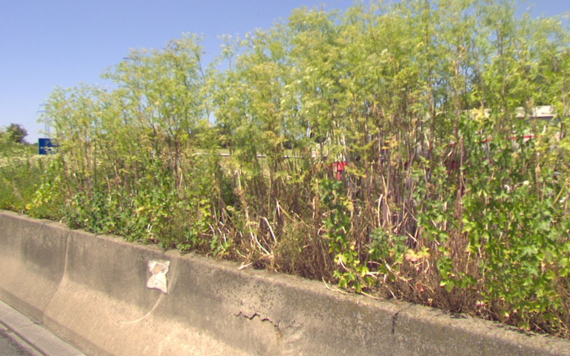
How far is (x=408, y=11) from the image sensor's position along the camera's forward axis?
2765 mm

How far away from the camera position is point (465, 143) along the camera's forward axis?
330 centimetres

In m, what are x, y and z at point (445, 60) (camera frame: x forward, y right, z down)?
(2.91, 0.99, -0.70)

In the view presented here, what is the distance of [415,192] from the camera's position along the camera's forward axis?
286 cm

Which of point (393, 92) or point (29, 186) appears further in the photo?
point (29, 186)

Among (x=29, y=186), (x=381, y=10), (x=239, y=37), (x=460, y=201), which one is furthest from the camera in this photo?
(x=29, y=186)

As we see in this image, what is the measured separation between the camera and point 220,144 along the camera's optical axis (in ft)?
11.4

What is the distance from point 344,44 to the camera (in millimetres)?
3604

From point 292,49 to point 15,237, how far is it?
404 centimetres

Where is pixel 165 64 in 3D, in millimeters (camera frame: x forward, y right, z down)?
(4828, -1156, -1076)

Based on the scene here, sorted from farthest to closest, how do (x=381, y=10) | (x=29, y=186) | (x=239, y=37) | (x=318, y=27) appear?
(x=29, y=186), (x=239, y=37), (x=318, y=27), (x=381, y=10)

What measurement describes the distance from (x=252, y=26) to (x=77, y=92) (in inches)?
98.2

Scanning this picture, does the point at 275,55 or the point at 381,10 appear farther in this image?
the point at 275,55

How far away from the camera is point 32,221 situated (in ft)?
18.2

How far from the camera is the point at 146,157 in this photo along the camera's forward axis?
5.03m

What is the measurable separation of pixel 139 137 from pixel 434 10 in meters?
2.99

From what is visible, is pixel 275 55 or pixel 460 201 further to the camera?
pixel 275 55

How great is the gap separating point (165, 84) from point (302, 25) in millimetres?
1489

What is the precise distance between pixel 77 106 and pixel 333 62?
3080mm

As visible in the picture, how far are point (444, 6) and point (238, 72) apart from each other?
4.82 ft

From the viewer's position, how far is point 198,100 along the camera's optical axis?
3887 millimetres

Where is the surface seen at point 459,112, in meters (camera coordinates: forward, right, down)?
(2.83, 1.04, -0.38)

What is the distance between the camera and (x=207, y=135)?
4083mm
